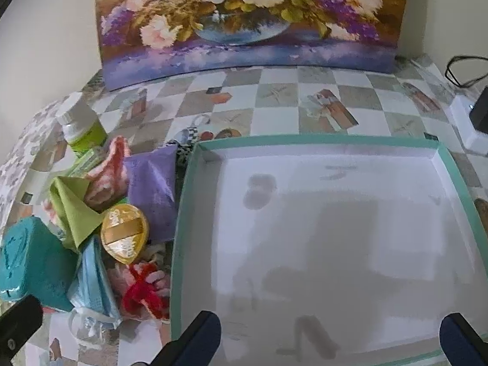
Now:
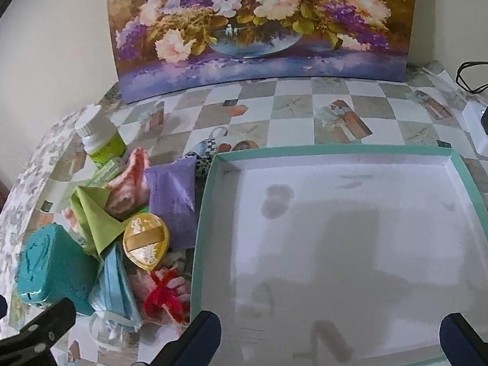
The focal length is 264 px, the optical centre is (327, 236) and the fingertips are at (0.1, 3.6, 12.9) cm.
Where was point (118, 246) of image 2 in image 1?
[97, 238]
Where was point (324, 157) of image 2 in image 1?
[309, 146]
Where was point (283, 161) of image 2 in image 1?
[266, 150]
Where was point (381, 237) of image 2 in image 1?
[367, 230]
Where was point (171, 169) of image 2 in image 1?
[150, 158]
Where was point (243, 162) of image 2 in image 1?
[225, 150]
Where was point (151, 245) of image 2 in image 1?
[129, 237]
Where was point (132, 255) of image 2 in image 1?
[110, 248]
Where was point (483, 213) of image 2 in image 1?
[470, 207]
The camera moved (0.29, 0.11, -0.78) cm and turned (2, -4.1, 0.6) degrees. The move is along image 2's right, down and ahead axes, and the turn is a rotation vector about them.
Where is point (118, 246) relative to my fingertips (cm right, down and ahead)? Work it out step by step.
Same point in image 1: (97, 238)
Lens distortion: too large to triangulate
Estimated depth ≈ 19.8 cm
Right of the camera ≈ -20.4 cm
Down from the camera ≈ 1.0 cm
Offset = (right, down, depth) - fingertips = (-20.4, 1.0, 19.8) - (0.1, 3.6, 12.9) = (-20.5, -2.6, 6.9) cm
Between the fingers? no
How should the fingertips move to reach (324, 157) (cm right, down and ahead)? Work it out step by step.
Same point in image 1: (309, 146)
Lens distortion: small
Corrected for the turn = (309, 146) rotated by (-2, 4.1, -0.6) degrees = (327, 156)
Shift in x = 327 - 324 = 3 px, too small to triangulate
Estimated depth ≈ 29.6 cm
Right of the camera ≈ -0.3 cm
Down from the camera ≈ -9.1 cm
Offset = (right, down, depth) - fingertips = (-0.3, -9.1, 29.6) - (0.1, 3.6, 12.9) = (-0.4, -12.7, 16.7) cm
Between the fingers? no
